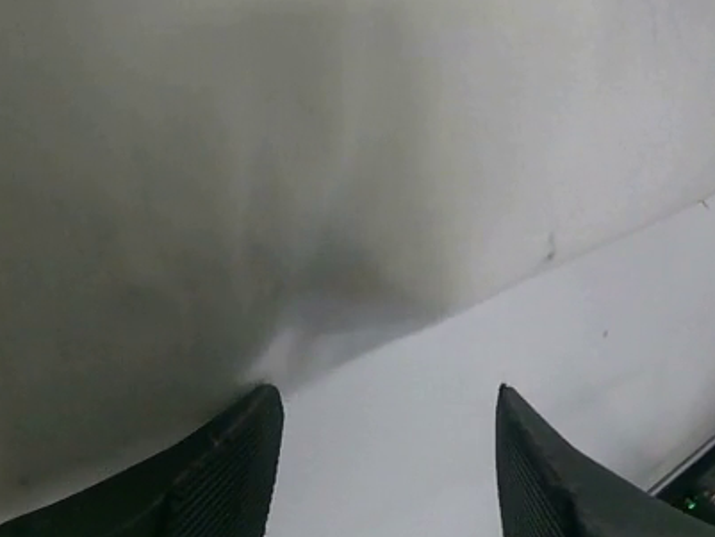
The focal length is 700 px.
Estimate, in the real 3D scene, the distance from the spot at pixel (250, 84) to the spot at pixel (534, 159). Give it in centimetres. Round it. around 10cm
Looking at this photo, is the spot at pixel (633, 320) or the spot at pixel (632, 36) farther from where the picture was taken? the spot at pixel (633, 320)
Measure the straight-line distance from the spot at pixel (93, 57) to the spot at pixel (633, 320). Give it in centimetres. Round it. around 26cm
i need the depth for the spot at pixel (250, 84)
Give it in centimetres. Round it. around 14cm
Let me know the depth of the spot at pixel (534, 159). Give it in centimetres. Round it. around 20cm
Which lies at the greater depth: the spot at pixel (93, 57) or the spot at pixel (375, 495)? the spot at pixel (375, 495)
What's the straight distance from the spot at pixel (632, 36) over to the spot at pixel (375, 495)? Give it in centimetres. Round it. around 17cm
